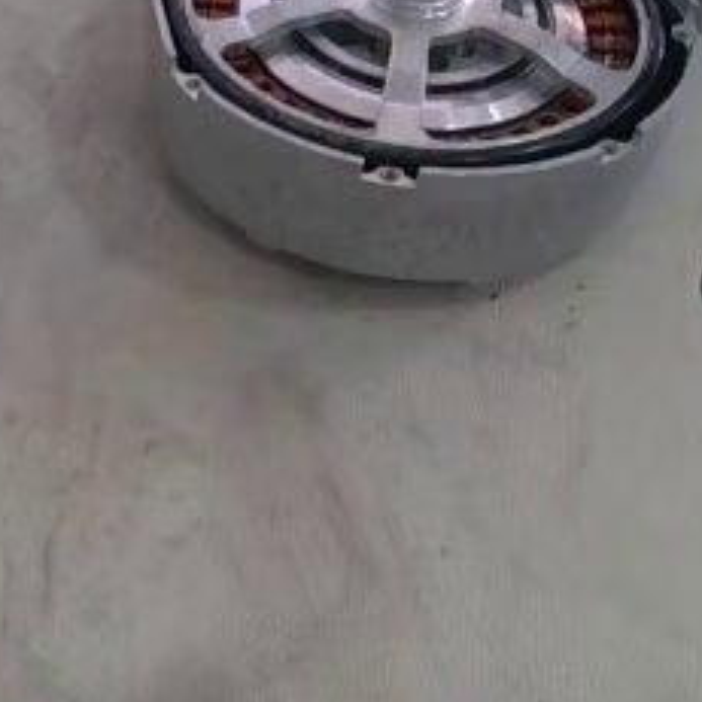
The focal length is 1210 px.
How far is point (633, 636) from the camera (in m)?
0.148
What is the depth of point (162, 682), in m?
0.140
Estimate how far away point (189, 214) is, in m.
0.194
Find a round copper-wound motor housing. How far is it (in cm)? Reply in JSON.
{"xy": [430, 53], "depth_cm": 19.5}
